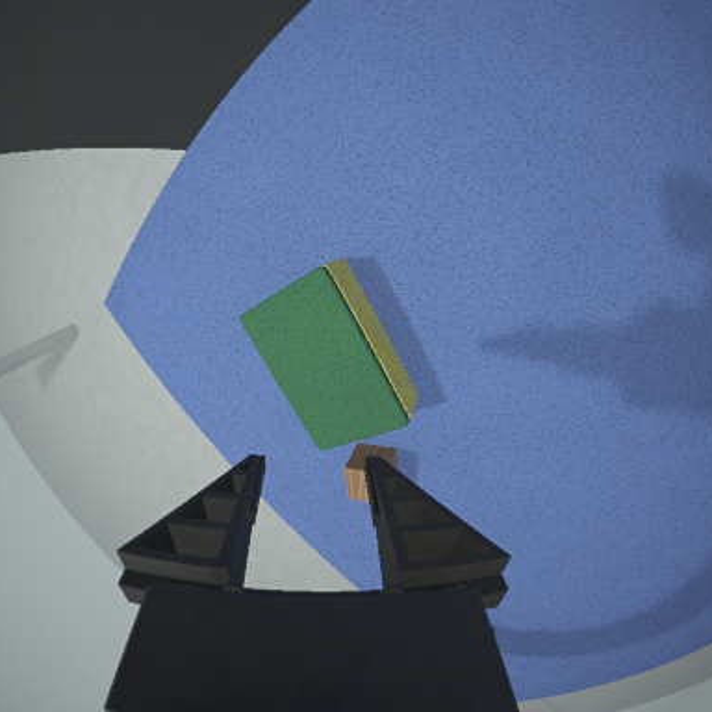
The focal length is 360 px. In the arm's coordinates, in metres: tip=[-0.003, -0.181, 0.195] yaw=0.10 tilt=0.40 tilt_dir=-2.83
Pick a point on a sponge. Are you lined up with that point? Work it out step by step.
Sponge: at (332, 356)
Going straight down, the gripper lands at: (392, 338)
Gap right in the picture ≈ -0.028 m
Gap up in the picture ≈ -0.003 m
Picture right, in the arm's axes = (cos(yaw), sin(yaw)) = (cos(0.10), sin(0.10)) = (0.995, 0.100)
Picture up, in the arm's axes = (-sin(yaw), cos(yaw)) = (-0.100, 0.995)
Move = gap right · picture right + gap up · picture up = -0.028 · (0.995, 0.100) + (-0.003) · (-0.100, 0.995) = (-0.028, -0.006) m
New position = tip + move = (-0.003, -0.181) + (-0.028, -0.006) = (-0.031, -0.187) m
Length of the move = √((-0.028)² + (-0.006)²) = 0.029 m
Lined up (within 0.02 m)? 0.029 ≥ 0.02, so no
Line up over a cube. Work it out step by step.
Cube: at (356, 468)
Going straight down, the gripper lands at: (392, 338)
Gap right in the picture ≈ -0.009 m
Gap up in the picture ≈ -0.092 m
Picture right, in the arm's axes = (cos(yaw), sin(yaw)) = (cos(0.10), sin(0.10)) = (0.995, 0.100)
Picture up, in the arm's axes = (-sin(yaw), cos(yaw)) = (-0.100, 0.995)
Move = gap right · picture right + gap up · picture up = -0.009 · (0.995, 0.100) + (-0.092) · (-0.100, 0.995) = (0.000, -0.092) m
New position = tip + move = (-0.003, -0.181) + (0.000, -0.092) = (-0.003, -0.273) m
Length of the move = √(0.000² + (-0.092)²) = 0.092 m
Lined up to begin with (within 0.02 m)? 0.092 ≥ 0.02, so no
